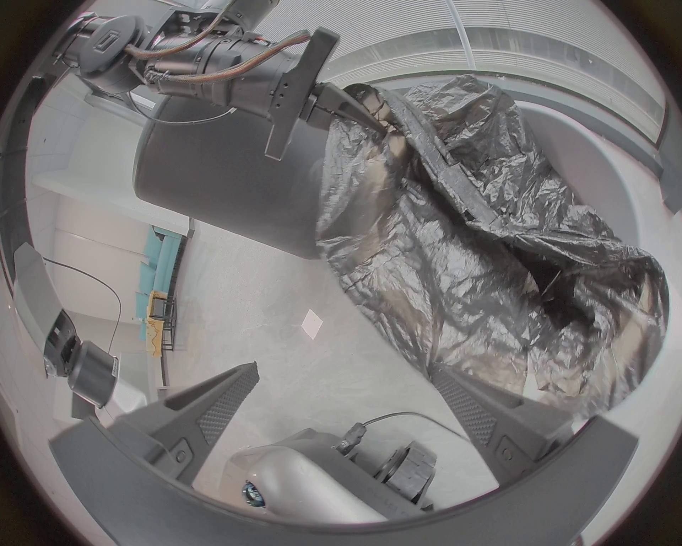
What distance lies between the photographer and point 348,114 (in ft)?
0.373

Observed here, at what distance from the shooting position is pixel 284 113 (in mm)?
102

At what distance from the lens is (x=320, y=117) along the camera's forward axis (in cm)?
11.9

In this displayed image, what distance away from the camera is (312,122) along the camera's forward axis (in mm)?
123

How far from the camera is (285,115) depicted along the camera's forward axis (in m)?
0.103
